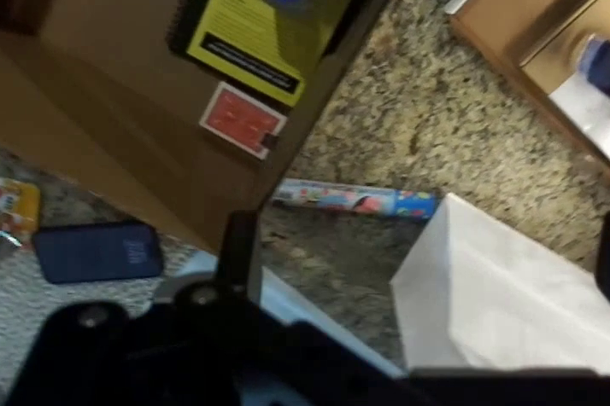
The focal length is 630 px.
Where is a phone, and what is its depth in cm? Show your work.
Pixel: (106, 251)
Edge pixels: (38, 258), (160, 247)
Size in pixels = √((160 − 38)² + (258 − 247)²) = 122 px
Physical size ≈ 15.0 cm
Distance = focal length × physical size / size in pixels = 630 × 15.0 / 122 = 77.5 cm
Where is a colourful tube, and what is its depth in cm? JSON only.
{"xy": [303, 194], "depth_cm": 79.9}
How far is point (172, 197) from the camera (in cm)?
62.3
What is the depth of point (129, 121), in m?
0.707
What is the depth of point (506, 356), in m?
0.489
